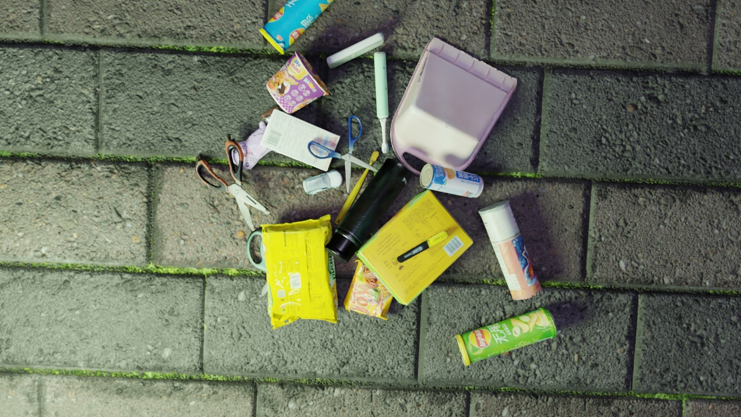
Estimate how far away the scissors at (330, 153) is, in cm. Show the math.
Edge pixels: (315, 141), (347, 192)
Real size across the line of sight ≈ 13.4 cm
Size in the image = √((347 - 315)² + (192 - 141)²) = 60 px
Focal length ≈ 530 px
Distance from the camera = focal length · real size / size in the image = 530 · 13.4 / 60 = 118.4 cm
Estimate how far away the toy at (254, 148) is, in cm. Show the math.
Edge pixels: (232, 158), (266, 125)
Real size across the line of sight ≈ 10.5 cm
Size in the image = √((266 - 232)² + (158 - 125)²) = 47 px
Distance from the camera = focal length · real size / size in the image = 530 · 10.5 / 47 = 118.4 cm
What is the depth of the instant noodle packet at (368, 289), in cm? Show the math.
Edge pixels: (360, 260), (346, 310)
Real size across the line of sight ≈ 11.7 cm
Size in the image = √((360 - 346)² + (310 - 260)²) = 52 px
Distance from the camera = focal length · real size / size in the image = 530 · 11.7 / 52 = 119.2 cm
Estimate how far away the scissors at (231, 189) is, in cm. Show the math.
Edge pixels: (195, 165), (255, 229)
Real size across the line of sight ≈ 19.1 cm
Size in the image = √((255 - 195)² + (229 - 165)²) = 88 px
Distance from the camera = focal length · real size / size in the image = 530 · 19.1 / 88 = 115.0 cm
